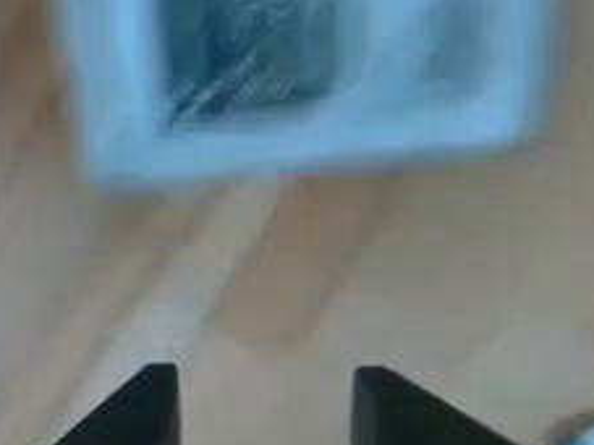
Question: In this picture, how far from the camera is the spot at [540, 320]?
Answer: 0.135 m, roughly.

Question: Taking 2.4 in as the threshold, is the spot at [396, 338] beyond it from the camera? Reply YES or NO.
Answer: YES.

